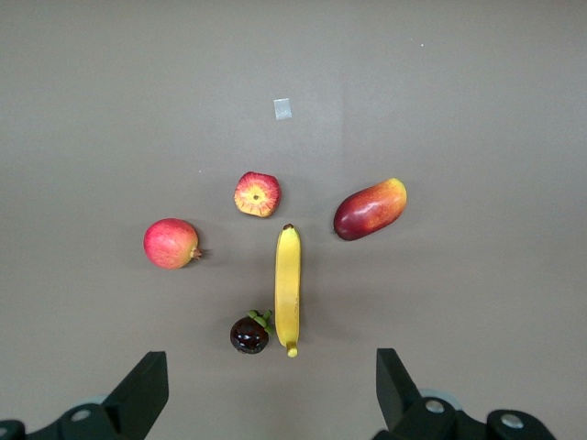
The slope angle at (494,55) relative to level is 0°.
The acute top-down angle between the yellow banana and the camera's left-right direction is 89°.
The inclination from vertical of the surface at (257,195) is 86°.
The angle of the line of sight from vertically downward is 8°.
